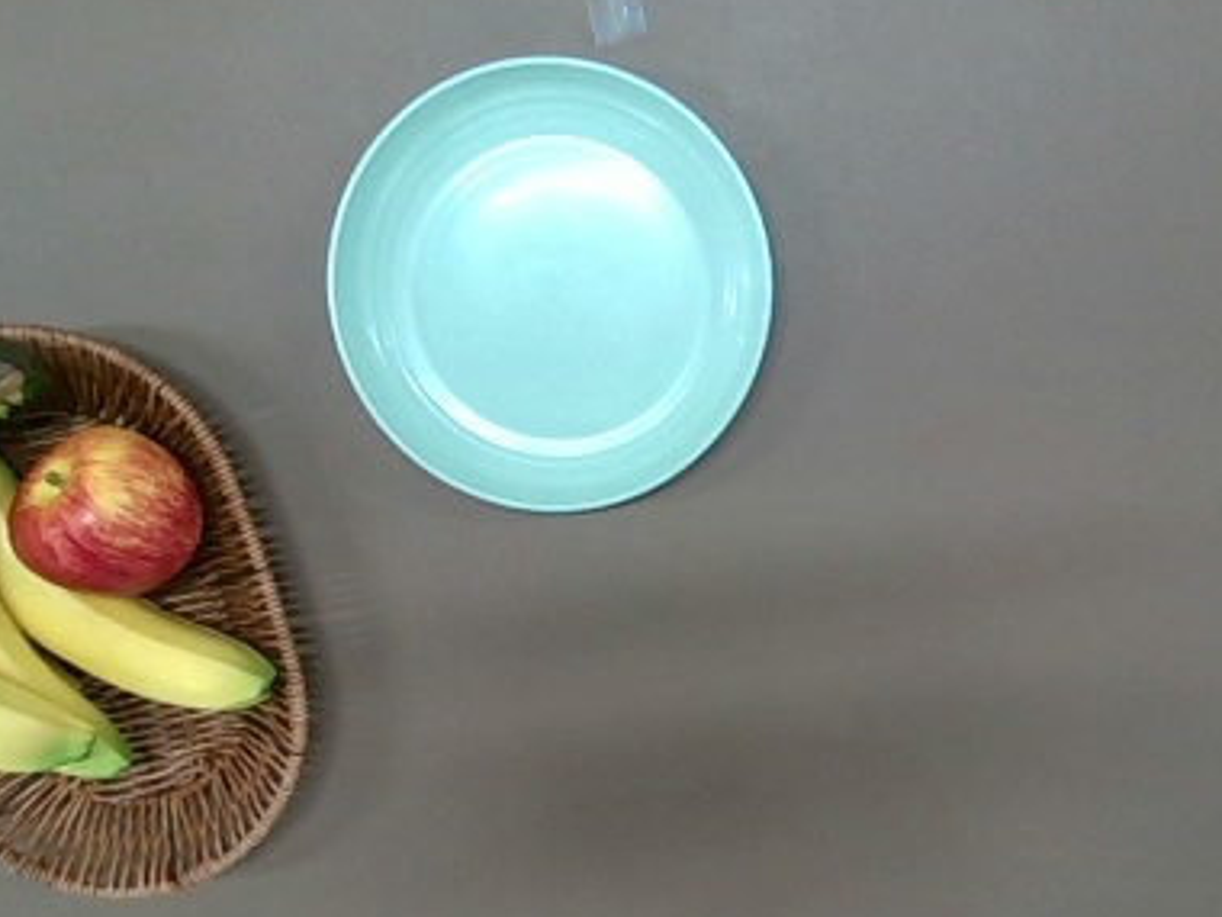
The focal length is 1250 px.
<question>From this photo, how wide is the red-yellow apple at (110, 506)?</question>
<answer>That'd be about 7.3 cm.</answer>
